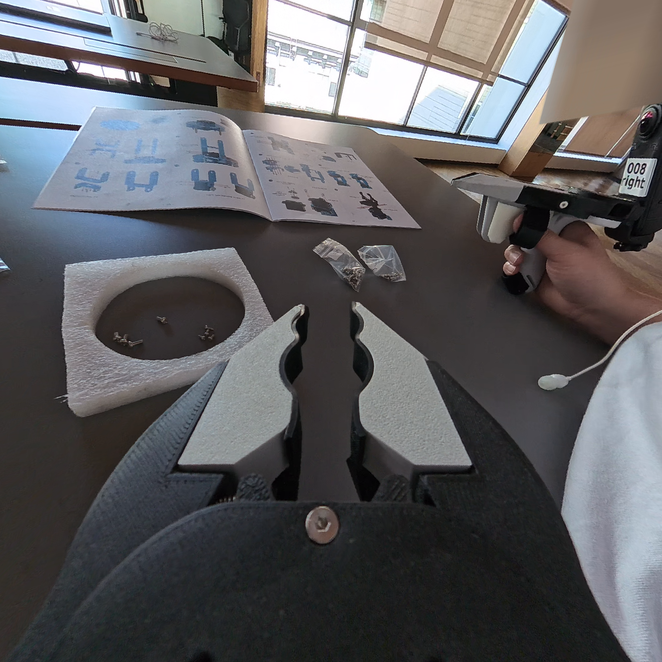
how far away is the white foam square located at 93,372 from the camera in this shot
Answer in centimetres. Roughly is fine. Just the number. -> 15
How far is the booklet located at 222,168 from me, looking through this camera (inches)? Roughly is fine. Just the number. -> 13
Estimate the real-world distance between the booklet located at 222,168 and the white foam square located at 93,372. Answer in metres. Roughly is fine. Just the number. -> 0.29
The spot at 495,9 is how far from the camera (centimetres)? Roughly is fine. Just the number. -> 334
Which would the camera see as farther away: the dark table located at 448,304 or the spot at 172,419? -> dark table located at 448,304
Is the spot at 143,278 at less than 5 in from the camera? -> No
